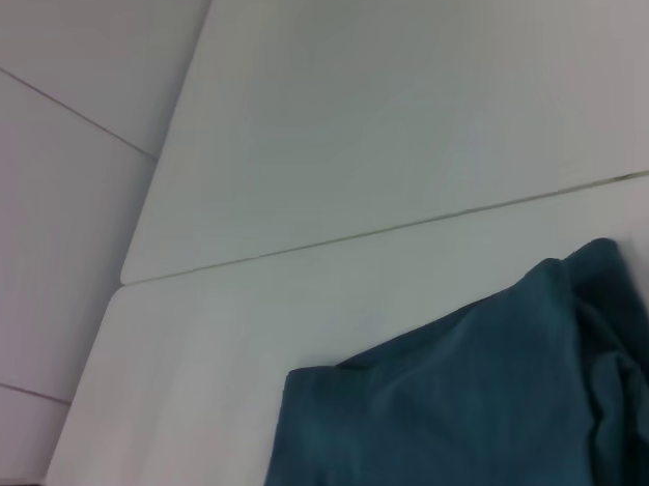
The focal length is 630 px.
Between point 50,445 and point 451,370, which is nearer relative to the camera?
point 451,370

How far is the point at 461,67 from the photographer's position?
0.546 metres

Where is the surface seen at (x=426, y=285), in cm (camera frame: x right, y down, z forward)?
(7.7, 3.2, 47.1)

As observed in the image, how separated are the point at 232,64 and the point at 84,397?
492 millimetres

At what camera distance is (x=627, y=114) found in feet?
1.346

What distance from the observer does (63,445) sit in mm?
792

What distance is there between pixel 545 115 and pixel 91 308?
26.65 inches

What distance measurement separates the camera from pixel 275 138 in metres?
0.730

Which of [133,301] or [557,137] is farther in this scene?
[133,301]

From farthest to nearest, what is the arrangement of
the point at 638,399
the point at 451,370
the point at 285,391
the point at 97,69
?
1. the point at 97,69
2. the point at 285,391
3. the point at 451,370
4. the point at 638,399

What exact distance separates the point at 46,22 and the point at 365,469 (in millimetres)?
751

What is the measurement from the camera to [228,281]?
0.675 meters

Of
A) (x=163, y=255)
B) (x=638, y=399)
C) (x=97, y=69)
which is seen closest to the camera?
(x=638, y=399)

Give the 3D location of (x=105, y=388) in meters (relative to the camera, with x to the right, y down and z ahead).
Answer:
(-0.267, 0.177, 0.775)

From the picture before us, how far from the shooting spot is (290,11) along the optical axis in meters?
0.835

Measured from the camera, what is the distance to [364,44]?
675mm

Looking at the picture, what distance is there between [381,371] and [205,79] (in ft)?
2.071

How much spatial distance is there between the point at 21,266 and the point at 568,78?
2.304 ft

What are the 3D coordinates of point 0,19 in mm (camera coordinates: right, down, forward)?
(-422, -292, 830)

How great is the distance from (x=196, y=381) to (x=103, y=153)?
43.6 centimetres

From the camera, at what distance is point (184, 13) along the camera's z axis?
1.018m

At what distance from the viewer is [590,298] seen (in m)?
0.370

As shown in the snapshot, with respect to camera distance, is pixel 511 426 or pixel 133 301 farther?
pixel 133 301
